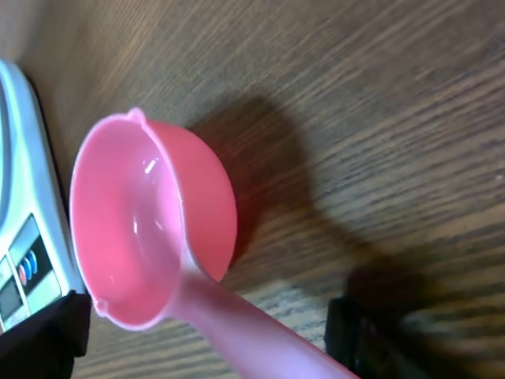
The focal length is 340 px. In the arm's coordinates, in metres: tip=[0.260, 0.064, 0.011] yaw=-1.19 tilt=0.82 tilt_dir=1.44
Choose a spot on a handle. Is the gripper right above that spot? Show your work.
Handle: pixel (266, 352)
Where the gripper would land: (209, 314)
Offset right in the picture ≈ 0.020 m
Offset up in the picture ≈ -0.003 m
Picture right, in the arm's axes = (cos(yaw), sin(yaw)) = (cos(-1.19), sin(-1.19)) = (0.372, -0.928)
Picture up, in the arm's axes = (-sin(yaw), cos(yaw)) = (0.928, 0.372)
Move = offset right · picture right + offset up · picture up = 0.020 · (0.372, -0.928) + (-0.003) · (0.928, 0.372) = (0.005, -0.020) m
Target = tip + move = (0.260, 0.064) + (0.005, -0.020) = (0.265, 0.044) m
Length of the move = √(0.005² + (-0.020)²) = 0.021 m
Lined up (within 0.02 m)? 0.021 ≥ 0.02, so no
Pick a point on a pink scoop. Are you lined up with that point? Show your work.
Pink scoop: pixel (154, 212)
Where the gripper would land: (209, 314)
Offset right in the picture ≈ -0.048 m
Offset up in the picture ≈ 0.022 m
Picture right, in the arm's axes = (cos(yaw), sin(yaw)) = (cos(-1.19), sin(-1.19)) = (0.372, -0.928)
Picture up, in the arm's axes = (-sin(yaw), cos(yaw)) = (0.928, 0.372)
Move = offset right · picture right + offset up · picture up = -0.048 · (0.372, -0.928) + 0.022 · (0.928, 0.372) = (0.003, 0.053) m
Target = tip + move = (0.260, 0.064) + (0.003, 0.053) = (0.263, 0.117) m
Length of the move = √(0.003² + 0.053²) = 0.053 m
Lined up (within 0.02 m)? 0.053 ≥ 0.02, so no
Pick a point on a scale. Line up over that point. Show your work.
Scale: pixel (20, 227)
Where the gripper would land: (209, 314)
Offset right in the picture ≈ -0.183 m
Offset up in the picture ≈ -0.001 m
Picture right, in the arm's axes = (cos(yaw), sin(yaw)) = (cos(-1.19), sin(-1.19)) = (0.372, -0.928)
Picture up, in the arm's axes = (-sin(yaw), cos(yaw)) = (0.928, 0.372)
Move = offset right · picture right + offset up · picture up = -0.183 · (0.372, -0.928) + (-0.001) · (0.928, 0.372) = (-0.069, 0.169) m
Target = tip + move = (0.260, 0.064) + (-0.069, 0.169) = (0.191, 0.233) m
Length of the move = √((-0.069)² + 0.169²) = 0.183 m
Lined up to begin with (within 0.02 m)? 0.183 ≥ 0.02, so no
